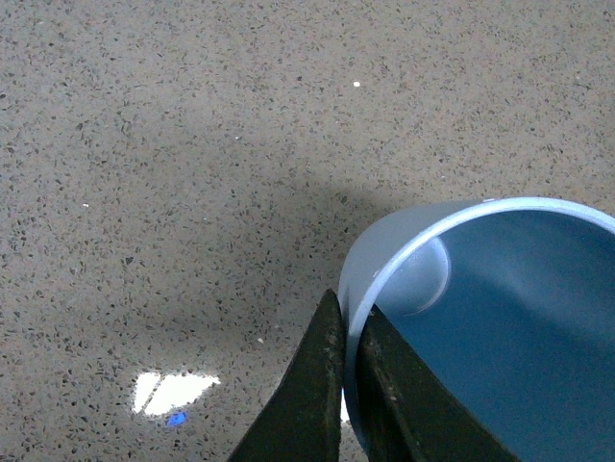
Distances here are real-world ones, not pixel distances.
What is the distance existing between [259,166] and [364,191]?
0.06 meters

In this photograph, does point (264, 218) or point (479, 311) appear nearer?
point (479, 311)

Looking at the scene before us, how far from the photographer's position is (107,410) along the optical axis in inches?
7.04

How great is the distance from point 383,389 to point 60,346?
174 millimetres

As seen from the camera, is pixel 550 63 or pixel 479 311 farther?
pixel 550 63

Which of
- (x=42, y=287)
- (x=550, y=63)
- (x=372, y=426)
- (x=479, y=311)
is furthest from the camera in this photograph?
(x=550, y=63)

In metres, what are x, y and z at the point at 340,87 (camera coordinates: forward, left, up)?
(0.230, -0.020, 0.090)

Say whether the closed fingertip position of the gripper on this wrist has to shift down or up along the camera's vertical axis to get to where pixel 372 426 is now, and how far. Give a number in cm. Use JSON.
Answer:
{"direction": "down", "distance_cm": 1.8}

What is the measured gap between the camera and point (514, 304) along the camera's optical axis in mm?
137

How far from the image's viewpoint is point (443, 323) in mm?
164

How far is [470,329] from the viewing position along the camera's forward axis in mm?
153

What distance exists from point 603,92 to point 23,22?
1.197 ft

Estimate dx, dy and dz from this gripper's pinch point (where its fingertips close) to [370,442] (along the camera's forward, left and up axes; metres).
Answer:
(-0.026, -0.002, -0.022)

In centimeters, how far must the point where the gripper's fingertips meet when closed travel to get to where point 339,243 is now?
11.2

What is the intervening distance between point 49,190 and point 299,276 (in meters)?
0.13

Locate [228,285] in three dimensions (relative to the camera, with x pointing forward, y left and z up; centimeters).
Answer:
(19.8, 4.0, -2.5)

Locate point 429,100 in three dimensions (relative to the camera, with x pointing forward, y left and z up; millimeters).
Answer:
(239, -77, 85)

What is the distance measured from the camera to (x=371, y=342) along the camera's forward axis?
78 millimetres

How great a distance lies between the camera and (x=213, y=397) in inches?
7.40

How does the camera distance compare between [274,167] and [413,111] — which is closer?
[274,167]

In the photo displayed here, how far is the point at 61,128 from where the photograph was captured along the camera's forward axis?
0.20m

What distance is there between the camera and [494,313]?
146mm

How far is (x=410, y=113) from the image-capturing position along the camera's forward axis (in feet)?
0.77

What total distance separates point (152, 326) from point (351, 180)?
0.430 feet

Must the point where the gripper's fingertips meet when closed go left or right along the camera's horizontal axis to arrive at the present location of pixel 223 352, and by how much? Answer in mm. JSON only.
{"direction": "left", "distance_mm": 52}

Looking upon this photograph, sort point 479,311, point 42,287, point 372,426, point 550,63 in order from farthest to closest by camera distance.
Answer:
point 550,63 > point 42,287 > point 479,311 > point 372,426

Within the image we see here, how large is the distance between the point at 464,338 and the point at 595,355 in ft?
0.16
